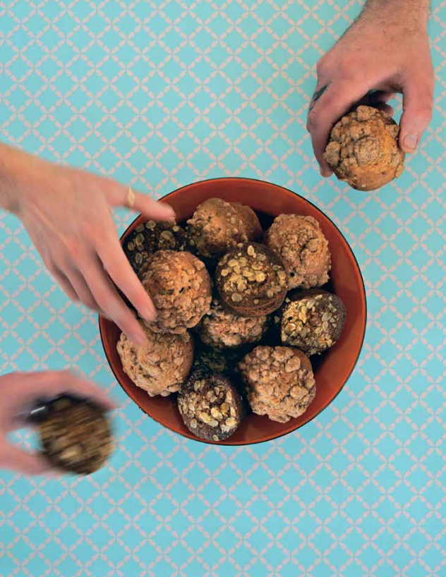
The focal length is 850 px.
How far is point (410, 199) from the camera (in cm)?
93.8
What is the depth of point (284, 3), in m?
0.949
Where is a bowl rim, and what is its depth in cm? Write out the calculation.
Location: (363, 299)
Opposite edges: (221, 445), (274, 183)
Size in pixels = sqrt((274 - 221)^2 + (445 - 183)^2) = 267 px
True size ≈ 25.5 cm
Depth = focal length * true size / size in pixels = 850 * 25.5 / 267 = 81.2 cm
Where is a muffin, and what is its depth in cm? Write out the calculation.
Location: (365, 149)
Opposite edges: (358, 106), (372, 190)
Size in pixels = sqrt((372 - 358)^2 + (190 - 106)^2) = 85 px
True size ≈ 7.8 cm
Depth = focal length * true size / size in pixels = 850 * 7.8 / 85 = 78.0 cm
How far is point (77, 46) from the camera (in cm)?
95.0
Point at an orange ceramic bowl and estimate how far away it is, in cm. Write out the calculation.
Location: (339, 282)
Opposite edges: (231, 443), (290, 191)
Size in pixels = sqrt((290 - 231)^2 + (443 - 191)^2) = 259 px
True size ≈ 24.9 cm
Depth = focal length * true size / size in pixels = 850 * 24.9 / 259 = 81.7 cm
